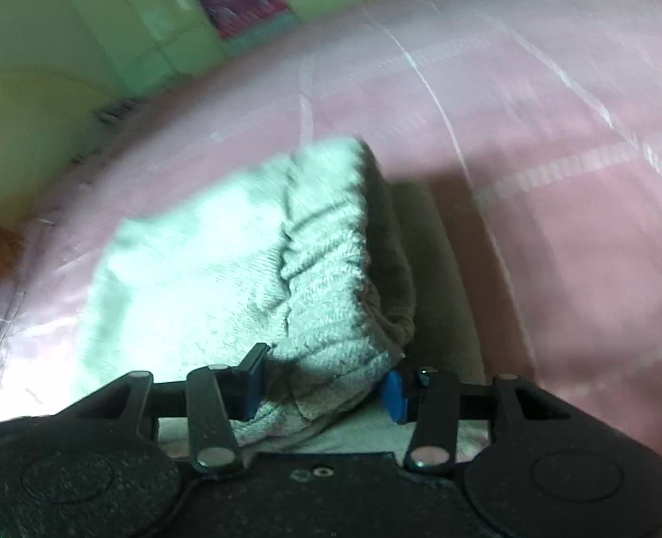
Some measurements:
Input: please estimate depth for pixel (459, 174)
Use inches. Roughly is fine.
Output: 10 inches
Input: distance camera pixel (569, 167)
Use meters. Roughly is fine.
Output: 0.22 meters
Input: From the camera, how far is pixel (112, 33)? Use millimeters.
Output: 1461 millimeters
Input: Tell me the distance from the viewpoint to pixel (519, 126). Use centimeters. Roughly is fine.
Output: 27 centimeters
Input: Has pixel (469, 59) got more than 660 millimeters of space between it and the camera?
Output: no
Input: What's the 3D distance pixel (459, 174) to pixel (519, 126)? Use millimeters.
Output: 81 millimeters
